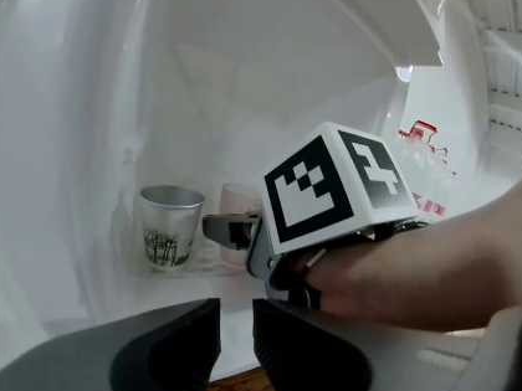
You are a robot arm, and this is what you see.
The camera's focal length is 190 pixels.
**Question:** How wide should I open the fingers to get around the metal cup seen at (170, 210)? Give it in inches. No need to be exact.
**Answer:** 2 inches

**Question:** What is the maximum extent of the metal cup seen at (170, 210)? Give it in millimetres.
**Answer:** 103 millimetres

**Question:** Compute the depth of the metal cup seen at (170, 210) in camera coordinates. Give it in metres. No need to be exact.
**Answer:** 0.18 metres

